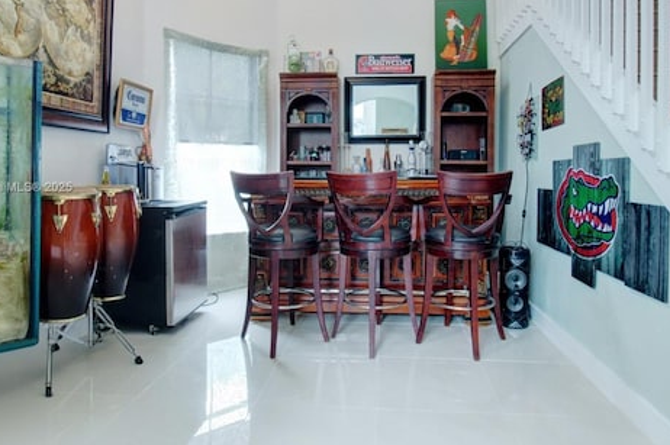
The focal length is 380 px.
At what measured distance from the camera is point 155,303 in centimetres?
264

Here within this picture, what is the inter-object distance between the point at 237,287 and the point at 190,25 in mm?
2439

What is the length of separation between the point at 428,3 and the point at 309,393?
11.9 feet

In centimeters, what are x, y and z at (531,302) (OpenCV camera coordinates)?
(148, 58, 285)

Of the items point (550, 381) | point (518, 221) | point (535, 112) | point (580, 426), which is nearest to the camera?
point (580, 426)

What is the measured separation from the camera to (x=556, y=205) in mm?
2347

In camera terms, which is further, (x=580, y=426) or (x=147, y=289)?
(x=147, y=289)

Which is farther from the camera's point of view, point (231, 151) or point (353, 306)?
point (231, 151)

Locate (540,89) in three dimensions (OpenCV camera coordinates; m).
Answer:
(1.46, -0.95, 2.55)

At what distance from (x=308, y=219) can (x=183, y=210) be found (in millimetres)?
855

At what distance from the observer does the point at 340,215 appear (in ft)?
7.56

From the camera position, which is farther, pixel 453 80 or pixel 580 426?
pixel 453 80

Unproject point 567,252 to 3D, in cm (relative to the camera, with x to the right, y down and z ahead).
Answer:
(141, 18, 226)

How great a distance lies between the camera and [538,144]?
2.62 metres

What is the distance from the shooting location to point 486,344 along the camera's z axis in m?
2.47

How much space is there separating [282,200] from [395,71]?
201 centimetres

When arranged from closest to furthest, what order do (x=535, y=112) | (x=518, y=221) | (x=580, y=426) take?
(x=580, y=426) < (x=535, y=112) < (x=518, y=221)

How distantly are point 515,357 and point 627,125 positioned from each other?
1.42m

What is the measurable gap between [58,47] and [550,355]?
3552mm

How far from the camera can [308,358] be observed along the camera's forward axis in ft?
7.59

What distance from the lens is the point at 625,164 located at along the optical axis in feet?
5.46

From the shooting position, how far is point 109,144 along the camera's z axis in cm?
282

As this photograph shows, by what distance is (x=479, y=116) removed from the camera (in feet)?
11.4
